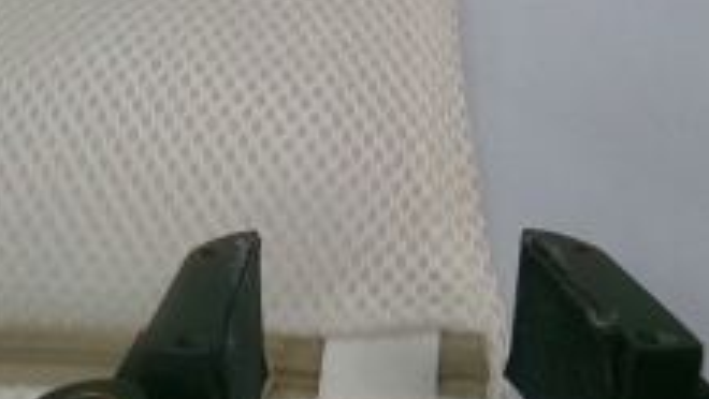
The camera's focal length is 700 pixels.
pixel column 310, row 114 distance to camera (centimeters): 19.0
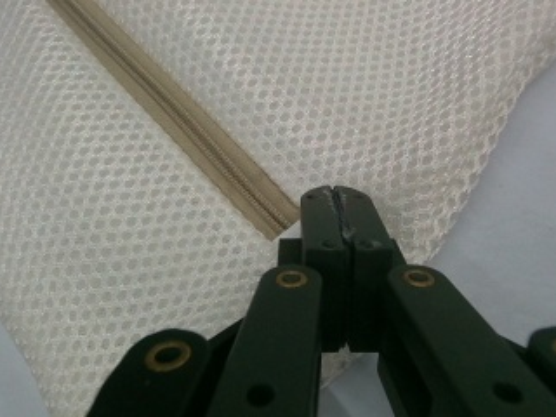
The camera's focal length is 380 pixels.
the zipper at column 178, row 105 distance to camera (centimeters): 12.9
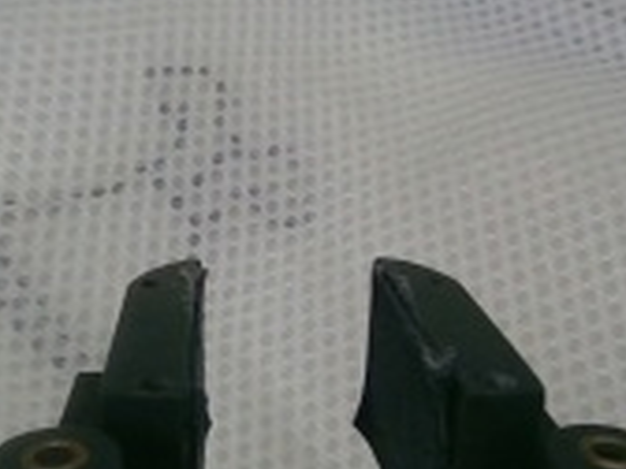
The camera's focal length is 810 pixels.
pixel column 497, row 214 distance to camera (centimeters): 21.1
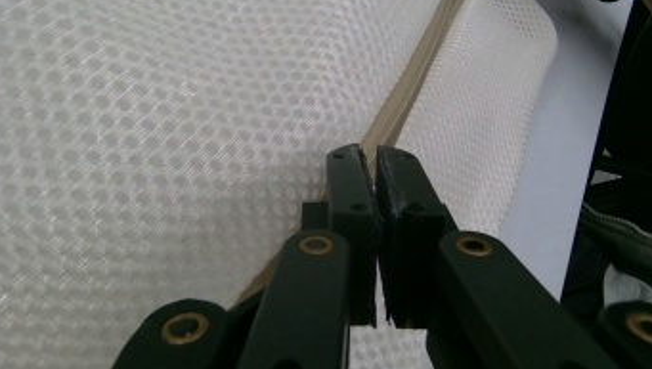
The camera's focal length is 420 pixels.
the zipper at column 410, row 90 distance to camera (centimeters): 18.5
